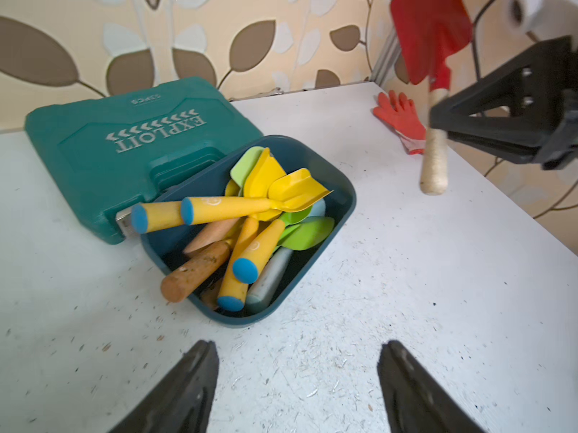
what depth is the storage box at [296, 278] at
In centimetres, please. 24.0
In three-dimensional space, how far apart are the storage box at [296, 278] and the shovel at [432, 37] in centimetres? 24.3
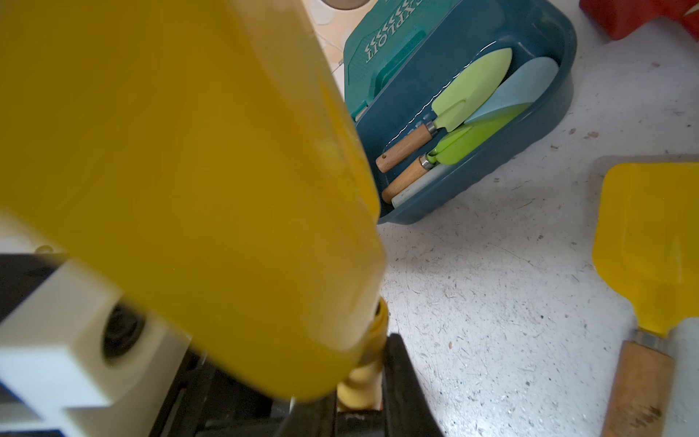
what depth is the surface at [608, 71] at
In centimetres, please. 20.0
In three-dimensional space, how far apart are the surface at [598, 208] and the surface at [604, 278] in centimetres? 5.1
